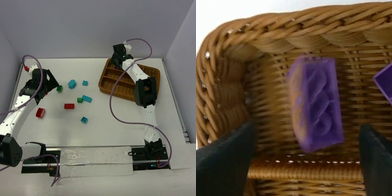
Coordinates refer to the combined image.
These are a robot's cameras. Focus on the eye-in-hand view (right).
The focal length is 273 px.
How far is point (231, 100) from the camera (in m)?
0.198
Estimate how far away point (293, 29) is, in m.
0.174
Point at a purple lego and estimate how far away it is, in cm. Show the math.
Pixel: (315, 102)
Edge pixels: (290, 105), (339, 100)
Span in pixels = √((339 − 290)² + (105 − 100)²) = 49 px
Physical span ≈ 3.6 cm
Depth = focal length × physical span / span in pixels = 273 × 3.6 / 49 = 20.1 cm
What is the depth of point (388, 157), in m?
0.095
